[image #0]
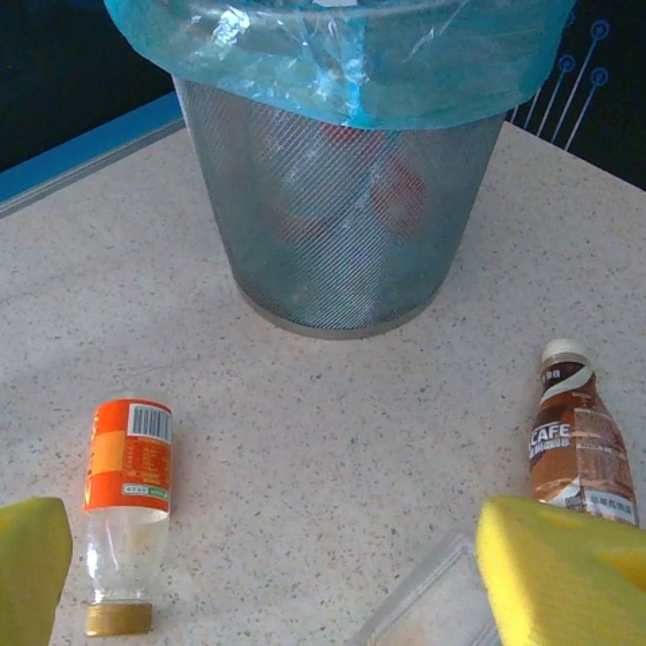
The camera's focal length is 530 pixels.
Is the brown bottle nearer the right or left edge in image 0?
Right.
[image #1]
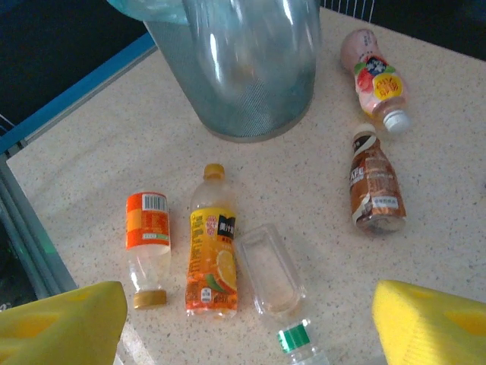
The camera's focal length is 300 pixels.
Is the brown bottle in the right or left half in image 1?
Right.
